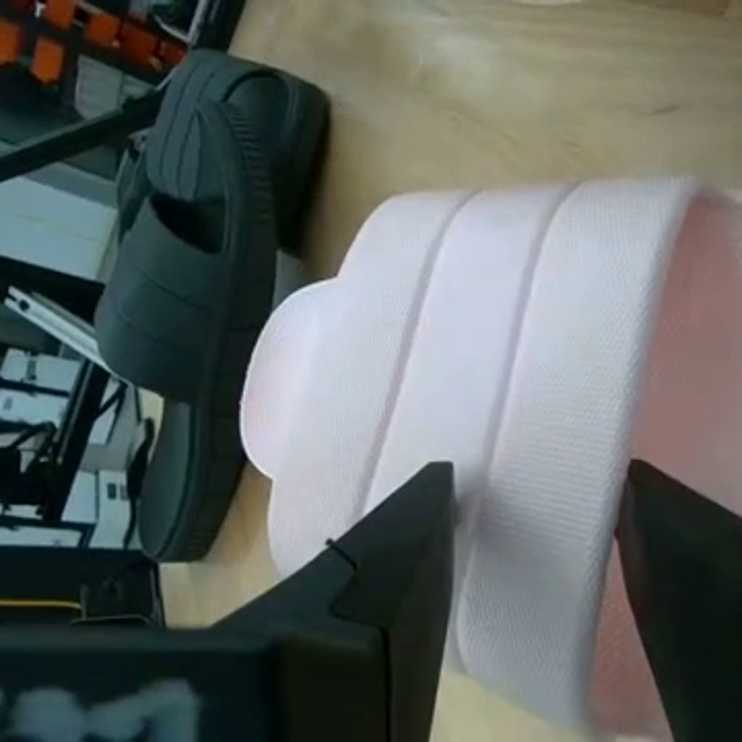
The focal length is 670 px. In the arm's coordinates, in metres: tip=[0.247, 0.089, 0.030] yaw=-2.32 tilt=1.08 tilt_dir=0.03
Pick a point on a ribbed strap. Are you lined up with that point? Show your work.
Ribbed strap: pixel (551, 328)
Going straight down, the gripper lands at: (532, 487)
Offset right in the image: about 0.012 m
Offset up in the image: about 0.022 m
Image right, in the arm's axes = (cos(yaw), sin(yaw)) = (cos(-2.32), sin(-2.32)) = (-0.681, -0.732)
Image up, in the arm's axes = (-sin(yaw), cos(yaw)) = (0.732, -0.681)
Move = offset right * image right + offset up * image up = 0.012 * (-0.681, -0.732) + 0.022 * (0.732, -0.681) = (0.008, -0.024) m
Goal = tip + move = (0.247, 0.089) + (0.008, -0.024) = (0.255, 0.065) m
Distance to move = sqrt(0.008^2 + (-0.024)^2) = 0.025 m
Lined up (within 0.02 m)? 0.025 >= 0.02, so no
